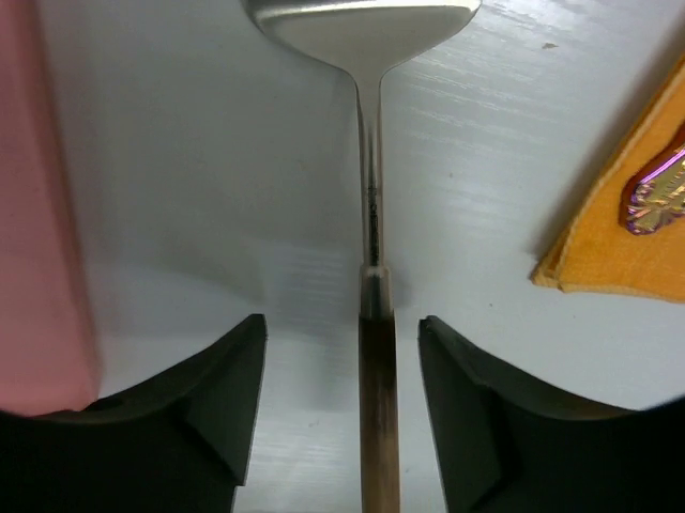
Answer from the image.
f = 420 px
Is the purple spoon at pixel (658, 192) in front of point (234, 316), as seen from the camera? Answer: Yes
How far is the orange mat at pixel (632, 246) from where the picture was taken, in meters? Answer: Measured from the camera, the orange mat at pixel (632, 246) is 0.143 m away.
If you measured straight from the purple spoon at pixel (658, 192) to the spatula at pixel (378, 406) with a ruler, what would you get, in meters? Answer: The segment joining the purple spoon at pixel (658, 192) and the spatula at pixel (378, 406) has a length of 0.111 m.
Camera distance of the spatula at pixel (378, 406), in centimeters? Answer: The camera sees the spatula at pixel (378, 406) at a depth of 13.5 cm.
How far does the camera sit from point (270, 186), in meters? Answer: The range from the camera to point (270, 186) is 0.126 m.
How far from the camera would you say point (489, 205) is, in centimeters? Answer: Point (489, 205) appears at a camera distance of 13.6 cm.
